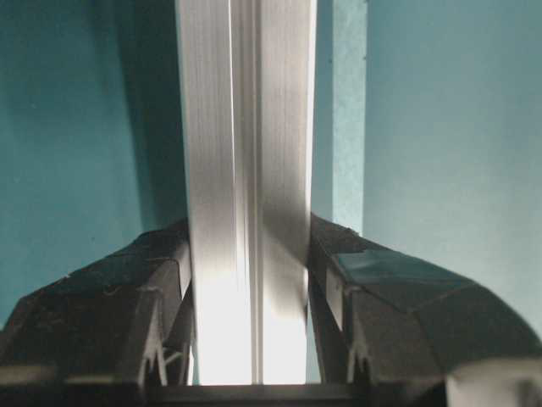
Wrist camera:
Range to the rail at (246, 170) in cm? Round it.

Estimated at 12 centimetres.

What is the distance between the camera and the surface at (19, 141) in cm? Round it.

It's about 21 centimetres away.

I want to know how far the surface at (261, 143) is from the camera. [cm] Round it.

12 centimetres, roughly.

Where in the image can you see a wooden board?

I can't see the wooden board here.

